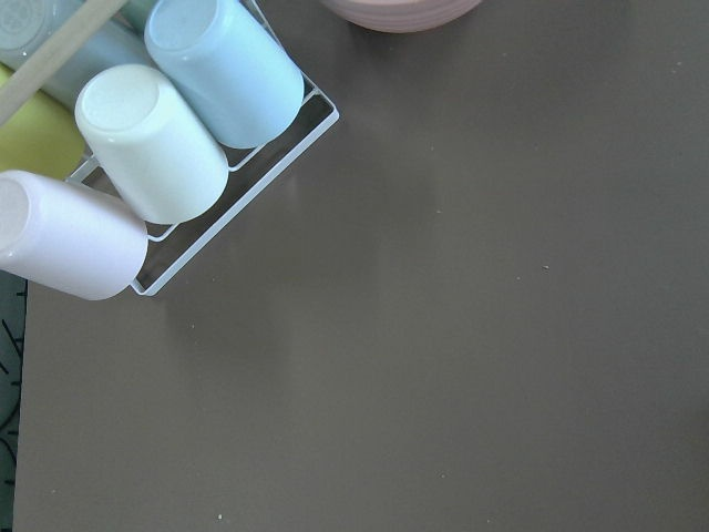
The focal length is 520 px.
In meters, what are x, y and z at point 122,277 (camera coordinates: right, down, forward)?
(-0.158, 0.006, 0.350)

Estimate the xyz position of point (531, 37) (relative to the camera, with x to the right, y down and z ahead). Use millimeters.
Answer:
(140, -185, 410)

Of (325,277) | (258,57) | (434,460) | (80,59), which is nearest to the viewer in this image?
(258,57)

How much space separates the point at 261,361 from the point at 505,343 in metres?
0.192

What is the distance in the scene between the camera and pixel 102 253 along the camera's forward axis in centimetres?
33.1

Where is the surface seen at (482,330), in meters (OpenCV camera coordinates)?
(0.096, 0.047, 0.389)

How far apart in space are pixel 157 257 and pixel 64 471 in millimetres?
198

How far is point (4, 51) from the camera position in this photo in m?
0.307

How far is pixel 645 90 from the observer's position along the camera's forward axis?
1.276 feet

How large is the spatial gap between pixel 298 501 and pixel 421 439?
0.352ft

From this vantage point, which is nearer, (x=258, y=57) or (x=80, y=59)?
(x=258, y=57)

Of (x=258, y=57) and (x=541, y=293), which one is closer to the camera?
(x=258, y=57)

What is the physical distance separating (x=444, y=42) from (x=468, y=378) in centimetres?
27.0

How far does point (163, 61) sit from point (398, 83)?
0.657ft

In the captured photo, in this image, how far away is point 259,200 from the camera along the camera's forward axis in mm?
435

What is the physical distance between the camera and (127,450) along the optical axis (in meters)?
0.428

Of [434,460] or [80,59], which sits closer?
[80,59]

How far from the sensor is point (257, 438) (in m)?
0.410

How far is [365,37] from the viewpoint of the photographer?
436mm

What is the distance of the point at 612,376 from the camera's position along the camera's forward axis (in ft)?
1.211

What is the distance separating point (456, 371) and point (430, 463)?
0.071 m

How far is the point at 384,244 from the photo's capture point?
1.348 ft

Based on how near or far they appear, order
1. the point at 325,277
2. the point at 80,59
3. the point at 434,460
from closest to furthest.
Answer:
the point at 80,59
the point at 434,460
the point at 325,277
